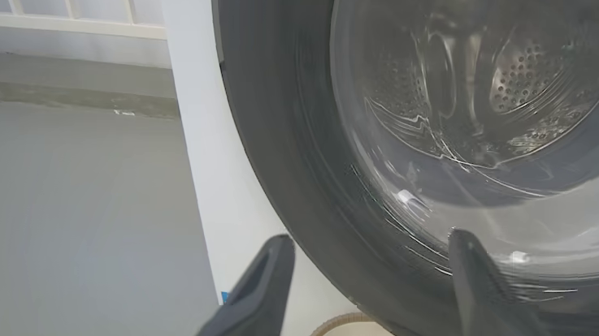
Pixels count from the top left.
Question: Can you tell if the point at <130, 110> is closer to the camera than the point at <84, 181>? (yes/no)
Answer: no

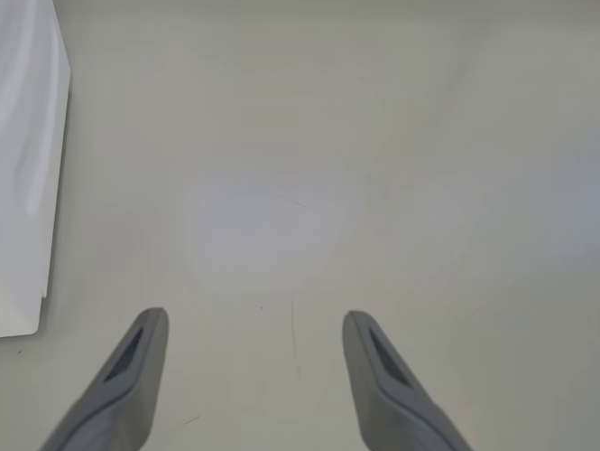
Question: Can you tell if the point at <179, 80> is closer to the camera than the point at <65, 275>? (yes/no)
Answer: no

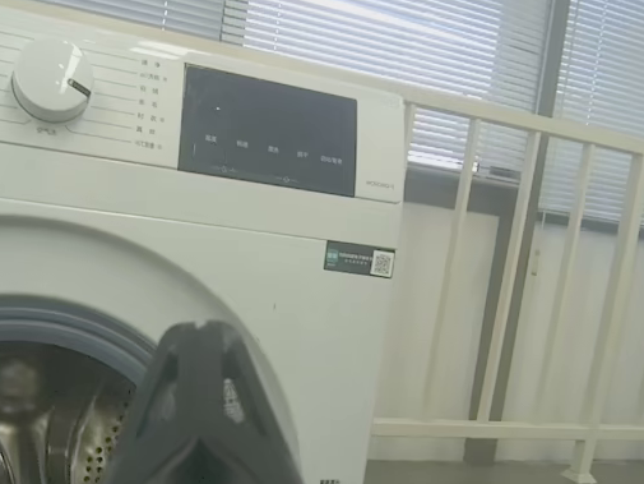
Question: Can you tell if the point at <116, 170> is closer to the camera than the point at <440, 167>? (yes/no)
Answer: yes

